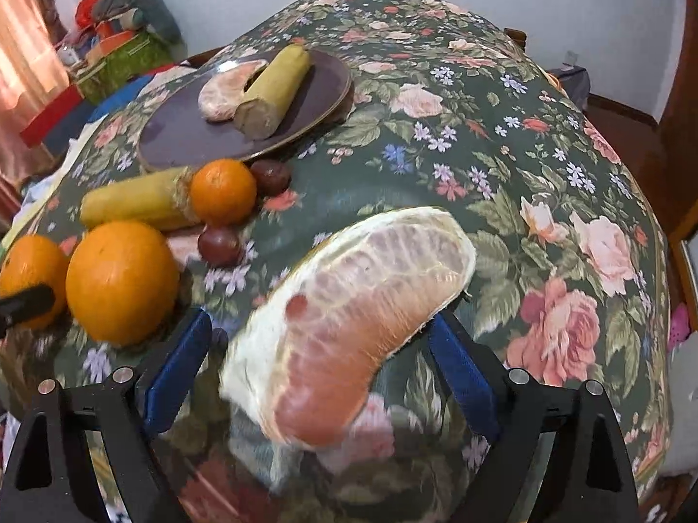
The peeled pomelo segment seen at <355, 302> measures 4.8 cm across.
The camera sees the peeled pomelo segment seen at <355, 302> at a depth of 10.1 cm.
